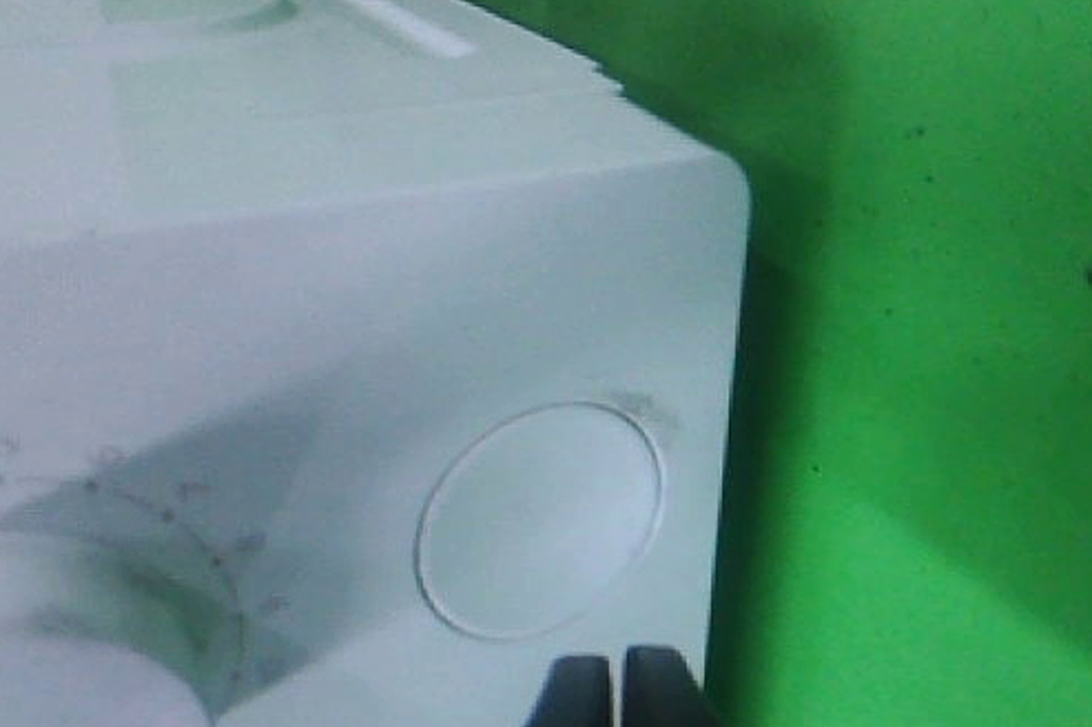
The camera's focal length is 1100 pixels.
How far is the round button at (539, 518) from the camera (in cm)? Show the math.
True size ≈ 3.5 cm
Endpoints: (434, 614), (643, 425)
Size in the image = √((643 − 434)² + (614 − 425)²) = 282 px
Depth = focal length × true size ÷ size in the image = 1100 × 3.5 ÷ 282 = 13.7 cm
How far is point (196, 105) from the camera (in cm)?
13.7
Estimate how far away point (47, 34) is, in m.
0.162
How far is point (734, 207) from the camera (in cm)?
13.1
